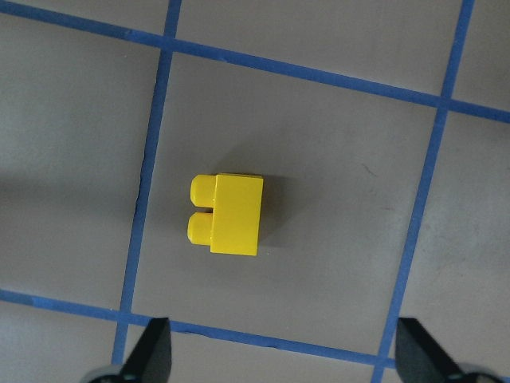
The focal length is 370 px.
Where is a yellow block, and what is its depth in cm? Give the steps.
Pixel: (229, 229)
Endpoints: (221, 252), (227, 174)
Span in the image = √((227 - 221)² + (252 - 174)²) = 78 px
Actual span ≈ 6.0 cm
Depth = focal length × actual span / span in the image = 370 × 6.0 / 78 = 28.5 cm
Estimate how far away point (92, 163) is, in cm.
29.0
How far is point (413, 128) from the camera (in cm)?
28.7
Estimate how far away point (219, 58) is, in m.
0.278
